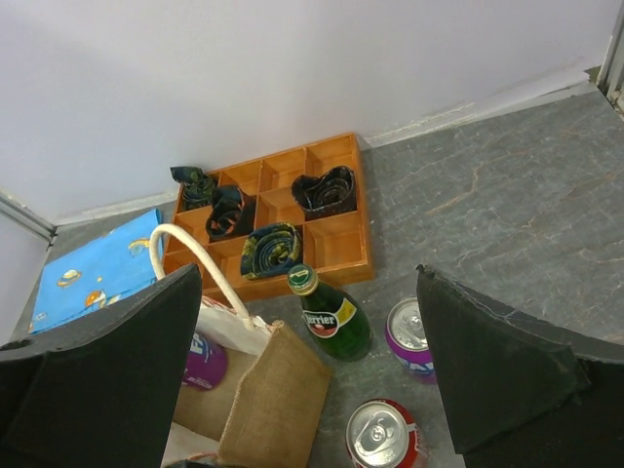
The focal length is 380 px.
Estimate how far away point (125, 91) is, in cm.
59.6
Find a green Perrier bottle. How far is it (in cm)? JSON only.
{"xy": [336, 322], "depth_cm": 39.0}
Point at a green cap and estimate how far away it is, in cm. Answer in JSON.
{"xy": [302, 275], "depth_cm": 34.9}
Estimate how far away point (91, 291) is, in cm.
70.8
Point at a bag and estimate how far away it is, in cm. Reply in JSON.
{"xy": [263, 409], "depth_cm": 36.2}
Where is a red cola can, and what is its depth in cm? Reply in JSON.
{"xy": [384, 438], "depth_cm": 31.8}
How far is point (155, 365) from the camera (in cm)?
10.7
